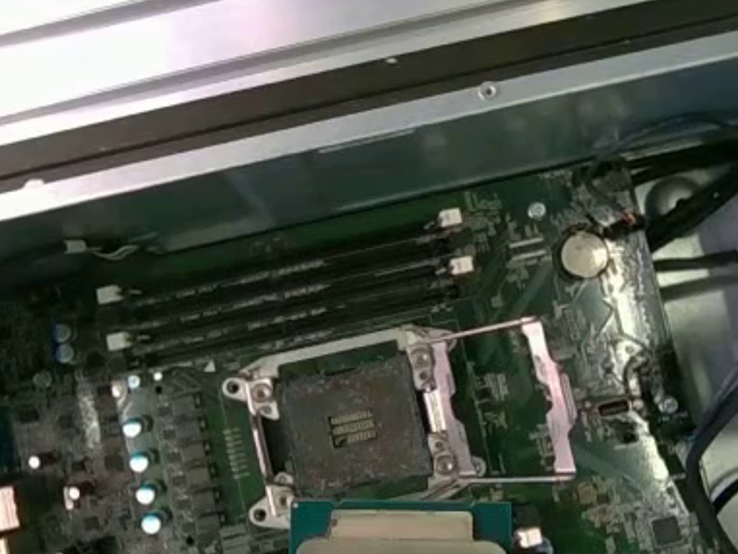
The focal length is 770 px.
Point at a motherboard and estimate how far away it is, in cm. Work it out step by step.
Position in the image: (456, 343)
Edges: (21, 525), (681, 413)
Size in pixels = √((681 − 21)² + (525 − 413)²) = 669 px
Real size ≈ 28.3 cm
Depth = focal length × real size / size in pixels = 770 × 28.3 / 669 = 32.6 cm
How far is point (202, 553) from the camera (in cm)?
32.9
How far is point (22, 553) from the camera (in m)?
0.315
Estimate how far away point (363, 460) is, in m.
0.328
